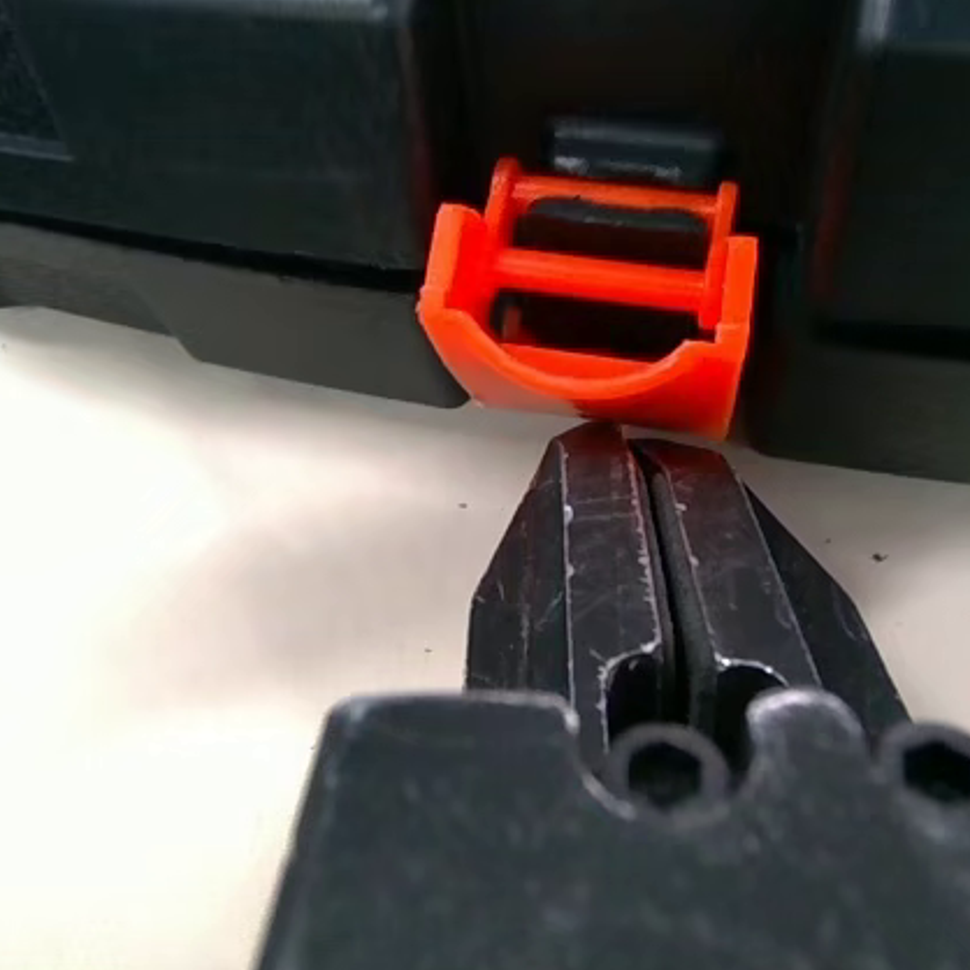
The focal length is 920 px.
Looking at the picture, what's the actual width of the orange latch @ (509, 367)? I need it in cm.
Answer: Looks like 2.7cm.
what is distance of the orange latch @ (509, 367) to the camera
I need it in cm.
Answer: I'd say 7.8cm.
